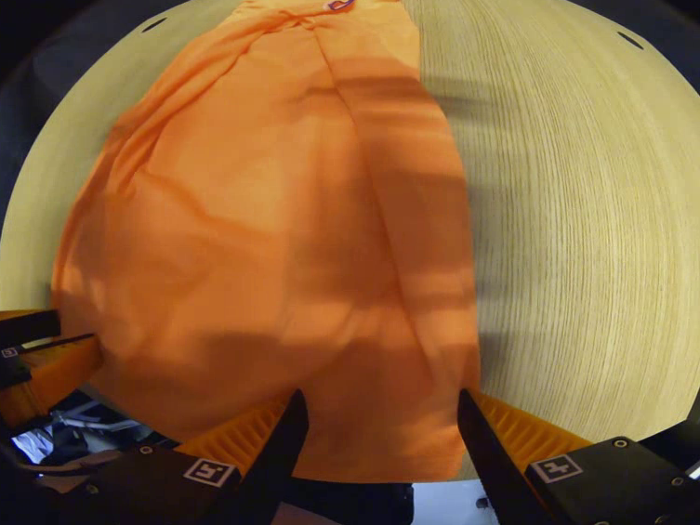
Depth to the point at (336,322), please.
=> It's about 14.3 cm away.
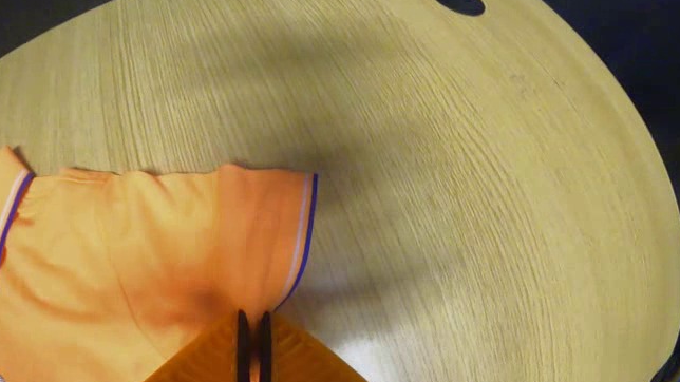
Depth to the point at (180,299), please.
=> It's about 16.1 cm away.
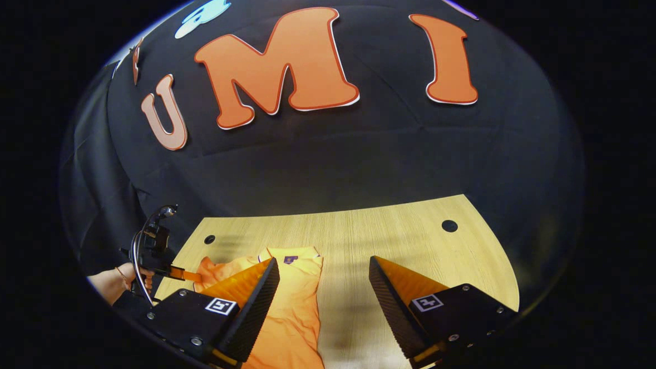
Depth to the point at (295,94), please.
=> It's about 33.4 cm away.
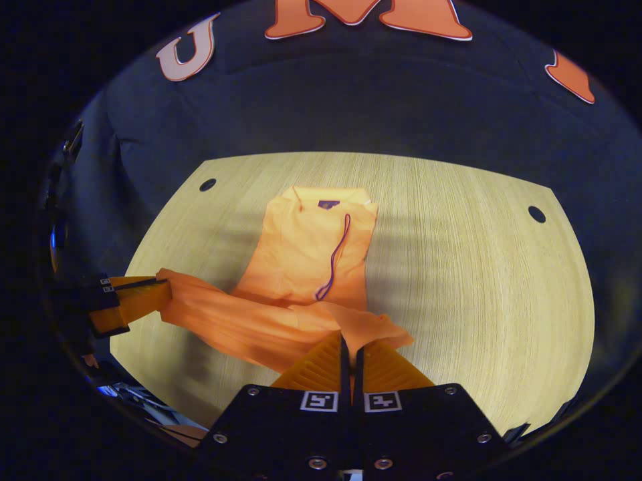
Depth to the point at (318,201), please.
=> It's about 42.2 cm away.
